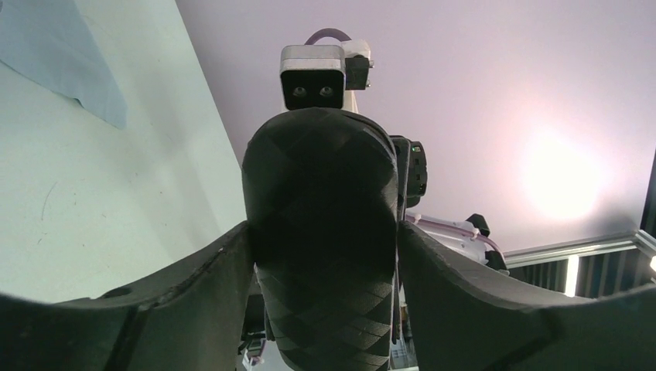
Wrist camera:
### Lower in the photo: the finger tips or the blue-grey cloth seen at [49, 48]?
The finger tips.

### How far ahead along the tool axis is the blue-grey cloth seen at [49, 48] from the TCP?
Approx. 22.3cm.

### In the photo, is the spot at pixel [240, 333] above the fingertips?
No.

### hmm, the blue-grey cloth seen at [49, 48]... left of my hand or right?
Left.

